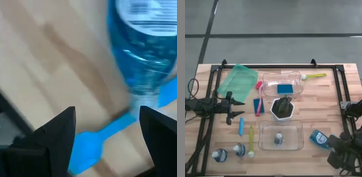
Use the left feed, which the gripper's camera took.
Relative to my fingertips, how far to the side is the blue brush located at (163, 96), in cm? right 6.4 centimetres
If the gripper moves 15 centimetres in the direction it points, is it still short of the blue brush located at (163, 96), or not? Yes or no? no
